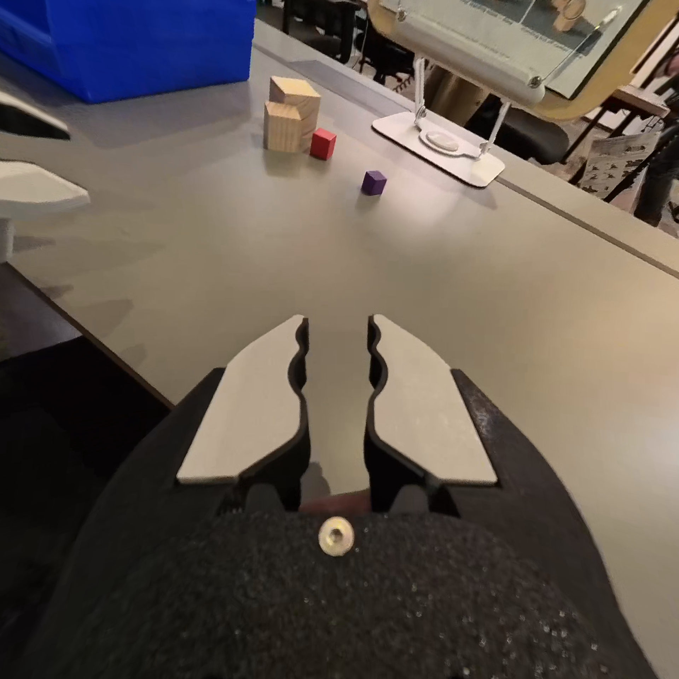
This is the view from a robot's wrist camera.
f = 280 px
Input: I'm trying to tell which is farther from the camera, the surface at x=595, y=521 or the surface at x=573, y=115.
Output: surface at x=573, y=115
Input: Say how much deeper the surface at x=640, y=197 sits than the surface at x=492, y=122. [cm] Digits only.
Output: 29.8
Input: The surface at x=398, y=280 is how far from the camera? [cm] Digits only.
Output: 28.3
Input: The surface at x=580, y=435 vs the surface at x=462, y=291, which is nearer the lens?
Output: surface at x=580, y=435
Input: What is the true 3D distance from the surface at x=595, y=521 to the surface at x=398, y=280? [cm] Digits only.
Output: 23.2
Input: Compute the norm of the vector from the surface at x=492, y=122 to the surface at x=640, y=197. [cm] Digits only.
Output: 108.8
